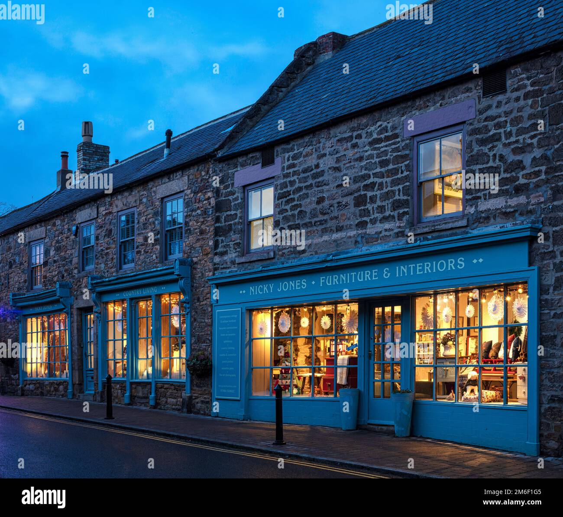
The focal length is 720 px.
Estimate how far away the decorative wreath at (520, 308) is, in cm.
1098.4
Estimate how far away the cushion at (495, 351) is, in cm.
1139.1
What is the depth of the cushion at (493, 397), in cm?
1134.4
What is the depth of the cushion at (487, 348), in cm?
1151.6
